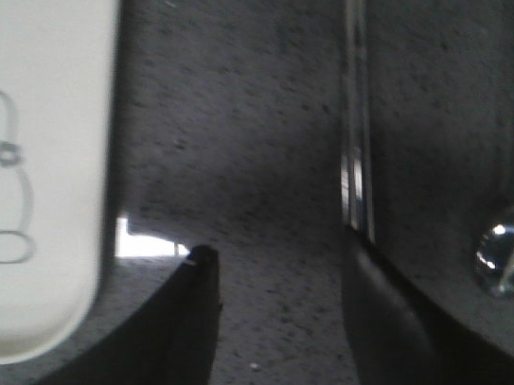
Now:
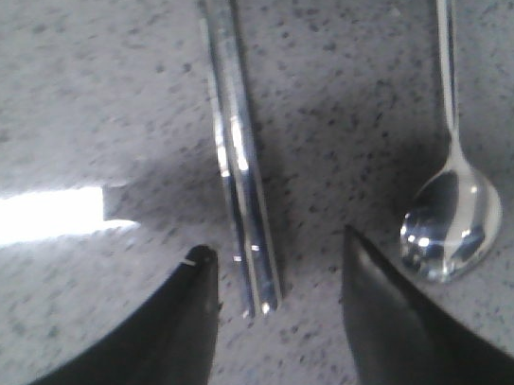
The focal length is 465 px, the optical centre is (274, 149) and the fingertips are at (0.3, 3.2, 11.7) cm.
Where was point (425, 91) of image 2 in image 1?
[505, 145]
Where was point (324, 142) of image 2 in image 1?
[422, 175]
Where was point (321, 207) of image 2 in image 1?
[413, 226]
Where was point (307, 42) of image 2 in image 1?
[418, 98]
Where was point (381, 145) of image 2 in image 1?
[466, 182]
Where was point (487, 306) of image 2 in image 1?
out of view
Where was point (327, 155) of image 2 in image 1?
[423, 186]
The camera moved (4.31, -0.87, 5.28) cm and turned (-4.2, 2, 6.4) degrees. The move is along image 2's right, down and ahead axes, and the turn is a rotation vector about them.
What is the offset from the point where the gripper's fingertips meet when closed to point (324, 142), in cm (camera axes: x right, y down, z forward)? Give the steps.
Same point in image 1: (422, 175)
Lens distortion: small
Without the rotation = (422, 175) rotated by (4.2, -2, -6.4) degrees = (404, 125)
Shift in x = 404 - 324 = 80 px
Pixels from centre = 404 - 274 = 130 px
Depth = (focal length × move right - pixels from centre × move ahead) / shift = (465 × 4.31 - 130 × 5.28) / 80 = (2004.15 - 686.4) / 80 = 1317.75 / 80 = 16.5 cm
Right of the camera = (x - centre x) × depth / focal length = (324 - 274) × 16.5 / 465 = 1.8 cm
Down from the camera = (y - centre y) × depth / focal length = (142 - 149) × 16.5 / 465 = -0.2 cm
Offset = (right, down, depth) - fingertips = (1.8, -0.2, 16.5) - (0.3, 3.2, 11.7) = (1.5, -3.4, 4.8) cm
Between the fingers? no
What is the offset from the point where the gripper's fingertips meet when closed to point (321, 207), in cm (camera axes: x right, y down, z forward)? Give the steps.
Same point in image 1: (413, 226)
Lens distortion: small
Without the rotation = (413, 226) rotated by (4.2, -2, -6.4) degrees = (400, 176)
Shift in x = 400 - 321 = 79 px
Pixels from centre = 400 - 274 = 126 px
Depth = (focal length × move right - pixels from centre × move ahead) / shift = (465 × 4.31 - 126 × 5.28) / 79 = (2004.15 - 665.28) / 79 = 1338.87 / 79 = 16.9 cm
Right of the camera = (x - centre x) × depth / focal length = (321 - 274) × 16.9 / 465 = 1.7 cm
Down from the camera = (y - centre y) × depth / focal length = (207 - 149) × 16.9 / 465 = 2.1 cm
Offset = (right, down, depth) - fingertips = (1.7, 2.1, 16.9) - (0.3, 3.2, 11.7) = (1.4, -1.1, 5.2) cm
Between the fingers? no
